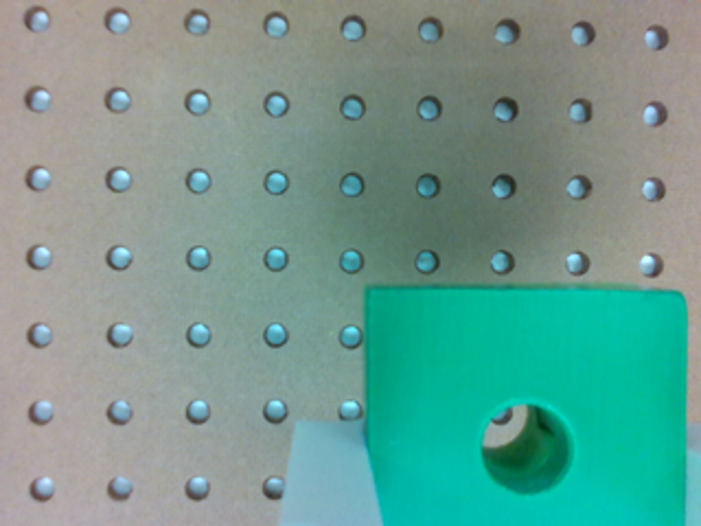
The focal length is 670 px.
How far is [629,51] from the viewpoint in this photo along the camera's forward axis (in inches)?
8.89

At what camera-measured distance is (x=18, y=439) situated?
0.220 metres

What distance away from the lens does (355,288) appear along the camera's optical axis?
0.223 metres

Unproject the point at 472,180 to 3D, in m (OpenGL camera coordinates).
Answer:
(0.040, 0.027, -0.224)

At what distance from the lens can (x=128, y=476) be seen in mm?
222

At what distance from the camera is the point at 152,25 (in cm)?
21.7

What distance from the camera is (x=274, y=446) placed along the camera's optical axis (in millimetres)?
224

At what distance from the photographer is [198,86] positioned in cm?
21.8

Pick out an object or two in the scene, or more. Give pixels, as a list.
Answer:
- green block [439, 371]

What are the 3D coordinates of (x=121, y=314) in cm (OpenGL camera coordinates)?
(-7.5, -1.7, -22.0)

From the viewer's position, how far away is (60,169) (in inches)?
8.56

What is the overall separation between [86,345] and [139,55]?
95 millimetres

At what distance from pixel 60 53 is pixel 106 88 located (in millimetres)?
18

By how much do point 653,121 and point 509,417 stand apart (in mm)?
111
